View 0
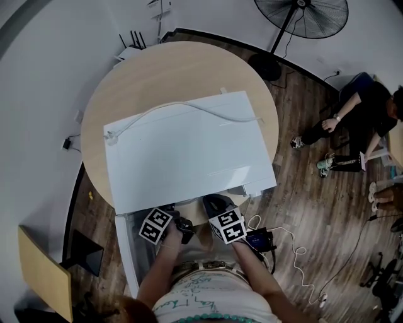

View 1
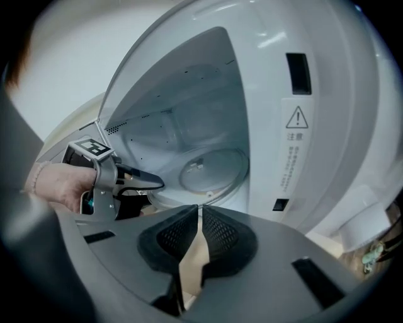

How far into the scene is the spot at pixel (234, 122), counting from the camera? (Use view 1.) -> 27.9cm.
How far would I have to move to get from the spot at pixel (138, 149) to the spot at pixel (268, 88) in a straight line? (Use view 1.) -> 32.1cm.
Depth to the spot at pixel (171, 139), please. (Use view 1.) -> 37.7cm.
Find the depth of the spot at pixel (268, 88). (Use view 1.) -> 4.3cm.
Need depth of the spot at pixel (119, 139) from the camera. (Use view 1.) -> 19.9cm.
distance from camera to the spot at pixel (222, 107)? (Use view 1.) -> 27.1cm.
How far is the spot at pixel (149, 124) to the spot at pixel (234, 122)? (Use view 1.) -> 27.9cm.
